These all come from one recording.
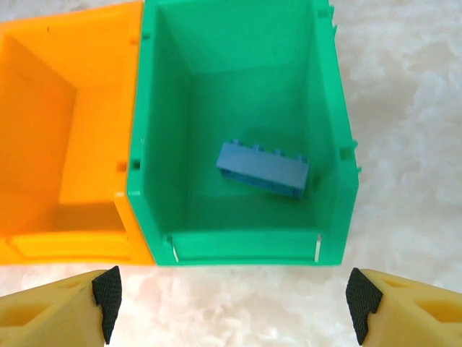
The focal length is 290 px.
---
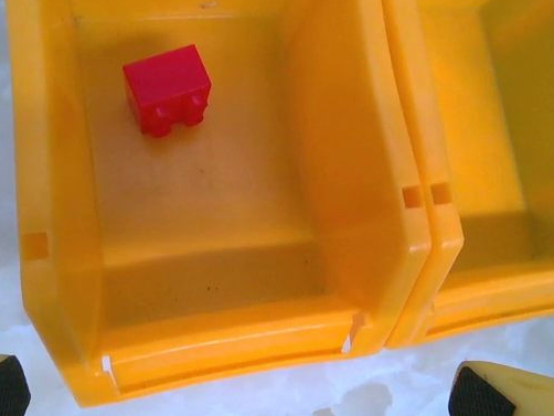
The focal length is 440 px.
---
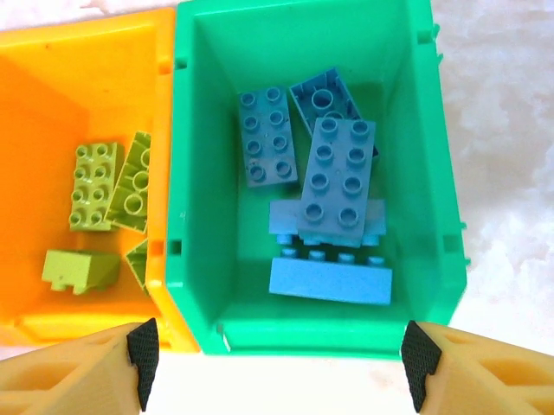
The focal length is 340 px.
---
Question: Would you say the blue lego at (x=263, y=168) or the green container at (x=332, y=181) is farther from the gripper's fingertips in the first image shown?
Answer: the blue lego

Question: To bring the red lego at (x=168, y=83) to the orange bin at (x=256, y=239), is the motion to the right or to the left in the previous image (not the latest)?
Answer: right

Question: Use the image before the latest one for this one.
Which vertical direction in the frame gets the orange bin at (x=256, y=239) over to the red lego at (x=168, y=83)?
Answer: up

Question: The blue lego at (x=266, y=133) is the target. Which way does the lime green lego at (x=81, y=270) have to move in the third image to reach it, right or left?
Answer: right

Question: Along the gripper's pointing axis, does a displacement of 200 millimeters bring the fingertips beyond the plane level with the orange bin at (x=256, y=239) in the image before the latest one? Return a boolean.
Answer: true

